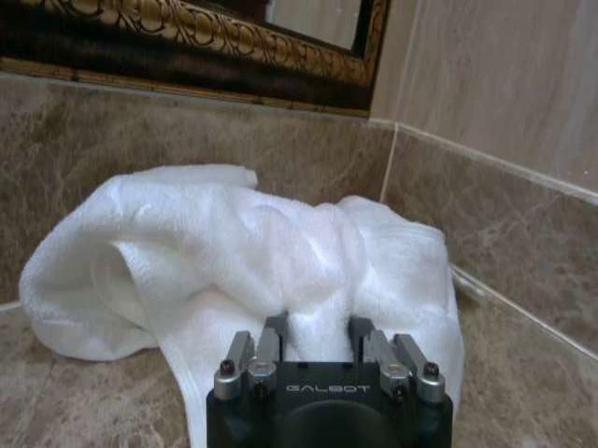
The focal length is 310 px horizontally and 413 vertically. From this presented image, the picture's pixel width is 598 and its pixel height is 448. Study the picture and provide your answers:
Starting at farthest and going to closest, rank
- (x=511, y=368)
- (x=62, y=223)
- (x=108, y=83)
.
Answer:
(x=511, y=368) > (x=108, y=83) > (x=62, y=223)

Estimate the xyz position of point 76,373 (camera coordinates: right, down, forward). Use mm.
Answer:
(-139, 67, 187)

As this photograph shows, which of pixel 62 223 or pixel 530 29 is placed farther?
pixel 530 29

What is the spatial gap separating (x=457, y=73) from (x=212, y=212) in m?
0.377

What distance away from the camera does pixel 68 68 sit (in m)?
0.202

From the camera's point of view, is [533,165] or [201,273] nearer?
[201,273]

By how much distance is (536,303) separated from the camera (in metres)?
0.349

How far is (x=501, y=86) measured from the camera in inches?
14.72

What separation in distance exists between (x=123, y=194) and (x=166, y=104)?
9.1 cm

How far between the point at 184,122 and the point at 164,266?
118 mm

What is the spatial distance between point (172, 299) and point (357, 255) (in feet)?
0.405

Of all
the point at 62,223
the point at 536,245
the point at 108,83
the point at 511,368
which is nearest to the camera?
the point at 62,223

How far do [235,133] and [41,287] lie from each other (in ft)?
0.572

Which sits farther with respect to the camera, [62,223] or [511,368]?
[511,368]

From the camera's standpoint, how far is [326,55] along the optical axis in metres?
0.326

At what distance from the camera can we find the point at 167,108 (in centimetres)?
24.8

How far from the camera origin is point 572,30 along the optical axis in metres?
0.324

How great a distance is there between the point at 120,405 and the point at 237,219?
0.347ft

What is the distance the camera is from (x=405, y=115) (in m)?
0.466

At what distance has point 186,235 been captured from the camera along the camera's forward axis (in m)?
0.179

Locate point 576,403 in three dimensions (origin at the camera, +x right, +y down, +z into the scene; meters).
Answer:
(0.241, 0.115, 0.265)

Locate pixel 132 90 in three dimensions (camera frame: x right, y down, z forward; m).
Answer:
(-0.129, -0.079, 0.230)

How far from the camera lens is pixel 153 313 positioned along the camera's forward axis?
186 millimetres
